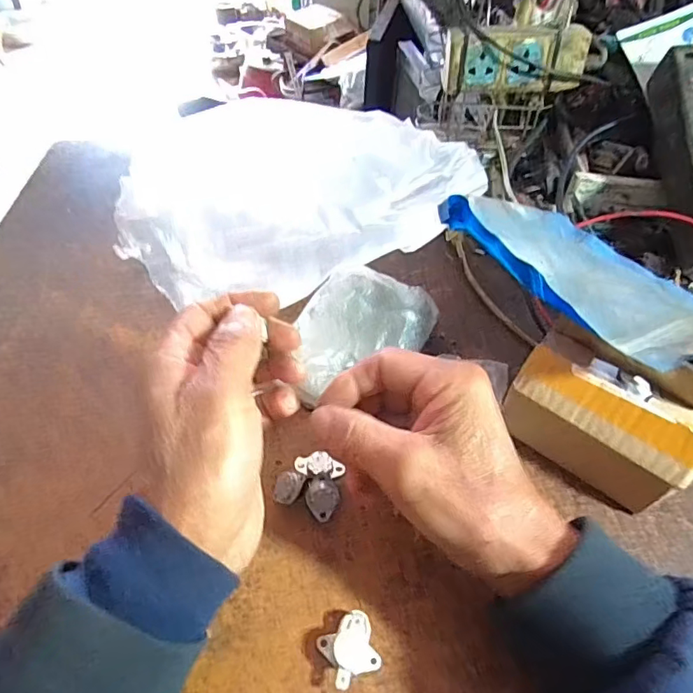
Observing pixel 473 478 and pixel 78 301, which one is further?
pixel 78 301

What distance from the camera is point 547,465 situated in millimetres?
341

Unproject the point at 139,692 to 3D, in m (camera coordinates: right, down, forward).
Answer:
(-0.078, 0.130, 0.191)

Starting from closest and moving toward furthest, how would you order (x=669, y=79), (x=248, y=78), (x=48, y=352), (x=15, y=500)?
(x=15, y=500) → (x=48, y=352) → (x=669, y=79) → (x=248, y=78)

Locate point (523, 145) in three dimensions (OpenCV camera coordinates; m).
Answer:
(0.206, -0.233, 0.588)

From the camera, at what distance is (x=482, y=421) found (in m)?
0.239

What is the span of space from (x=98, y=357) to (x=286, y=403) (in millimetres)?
183

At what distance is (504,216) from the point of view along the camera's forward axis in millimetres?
394

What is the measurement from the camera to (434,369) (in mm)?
252

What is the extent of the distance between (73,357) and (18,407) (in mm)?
50

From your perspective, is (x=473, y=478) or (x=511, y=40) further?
(x=511, y=40)

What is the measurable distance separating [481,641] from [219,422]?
0.185m

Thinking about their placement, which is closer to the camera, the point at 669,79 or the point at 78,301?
the point at 78,301

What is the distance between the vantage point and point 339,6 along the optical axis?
2.463 m

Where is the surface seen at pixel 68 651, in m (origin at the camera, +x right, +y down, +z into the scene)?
(-0.097, 0.107, 0.178)

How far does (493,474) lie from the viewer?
0.230 metres

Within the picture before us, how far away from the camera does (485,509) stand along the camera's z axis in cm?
22.1

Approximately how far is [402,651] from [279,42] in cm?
250.6

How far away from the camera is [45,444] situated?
0.330 m

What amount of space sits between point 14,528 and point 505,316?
37.5 cm

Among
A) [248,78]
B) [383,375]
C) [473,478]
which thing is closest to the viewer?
[473,478]

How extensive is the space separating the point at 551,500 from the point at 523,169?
40.4 cm

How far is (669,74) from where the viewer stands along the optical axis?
1.545 feet
